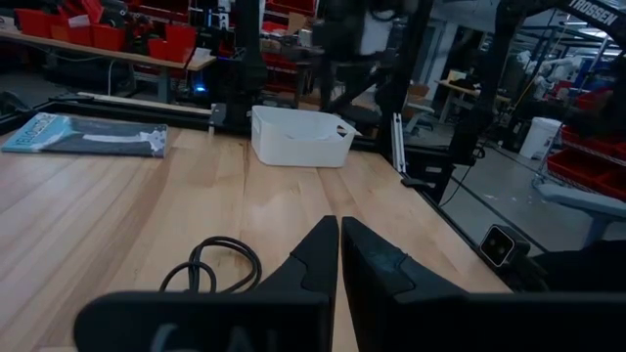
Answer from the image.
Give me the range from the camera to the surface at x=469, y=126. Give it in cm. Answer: around 81.0 cm
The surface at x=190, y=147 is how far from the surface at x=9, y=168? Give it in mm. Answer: around 259 mm
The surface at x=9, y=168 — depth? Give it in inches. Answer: around 16.5 in
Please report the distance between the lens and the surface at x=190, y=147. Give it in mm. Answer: around 611 mm
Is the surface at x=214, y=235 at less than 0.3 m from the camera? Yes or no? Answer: no
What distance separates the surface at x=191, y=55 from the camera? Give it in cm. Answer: around 206.3 cm
